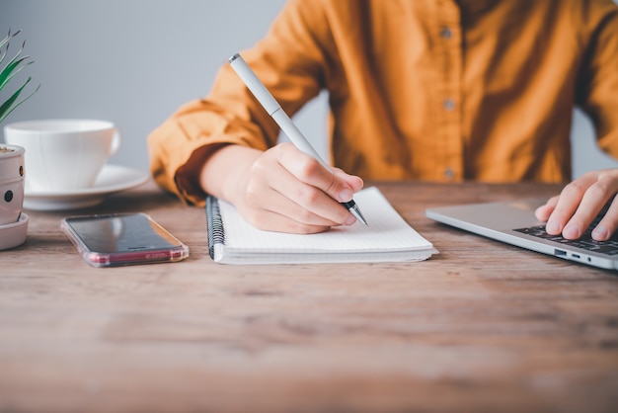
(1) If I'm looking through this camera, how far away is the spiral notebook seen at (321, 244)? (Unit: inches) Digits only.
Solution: 25.3
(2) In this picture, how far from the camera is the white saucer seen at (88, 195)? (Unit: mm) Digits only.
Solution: 766
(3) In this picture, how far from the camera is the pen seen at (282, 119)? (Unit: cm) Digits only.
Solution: 69.2
